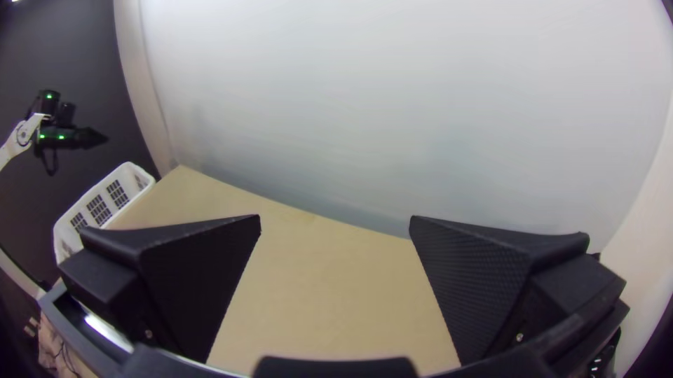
Pixel (212, 187) is how far from the camera (millimetres)?
Roughly 663 millimeters
What depth would a depth sensor at the camera report for pixel (427, 300) (millimetres)?
Roughly 352 millimeters
Is it more than 85 millimeters from the camera to pixel (205, 262)?
No
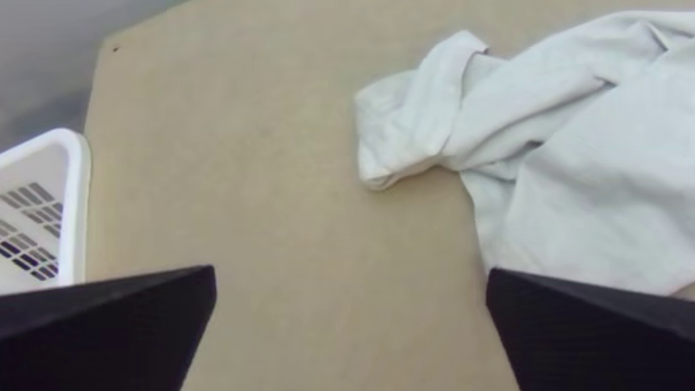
Pixel (621, 276) is how far from the camera (millimetres)?
Roughly 213 millimeters
What depth would a depth sensor at the camera report for pixel (164, 316) (millimetres)?
Roughly 82 millimeters
Is it more than 40 millimeters from the camera to pixel (563, 347)?
Yes
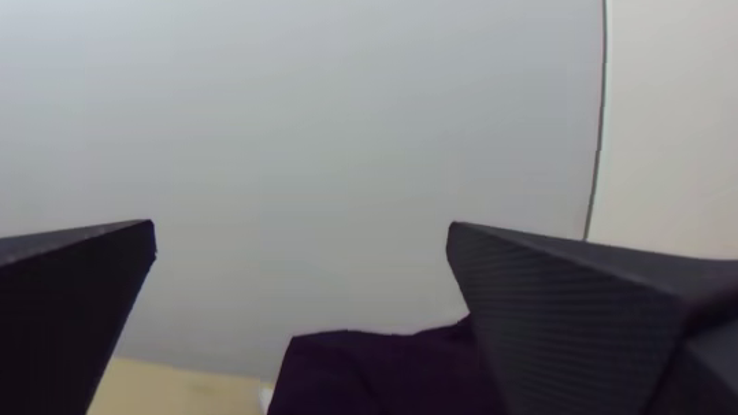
Pixel (396, 400) is how far from the camera (millimetres)?
Roughly 400 millimeters
What depth would a depth sensor at the camera report for pixel (132, 55) (millimetres)?
Roughly 590 millimeters
Is it more than 400 millimeters from the camera to pixel (196, 148)?
Yes
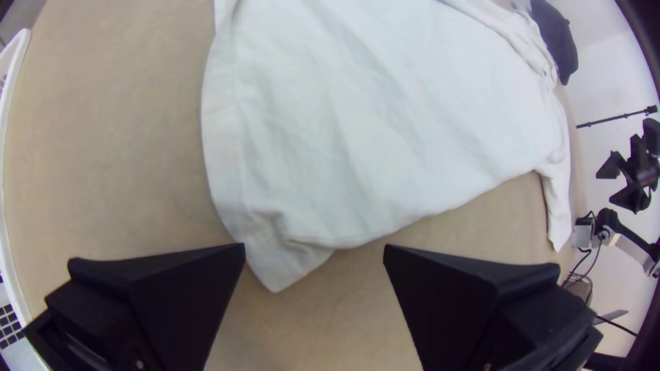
Pixel (349, 223) is how far from the camera (millimetres)?
Roughly 140 millimeters
What depth would a depth sensor at the camera report for pixel (472, 198) (millimetres)?
Roughly 171 millimeters
Is it more than 300 millimeters from the camera to pixel (278, 144)?
No
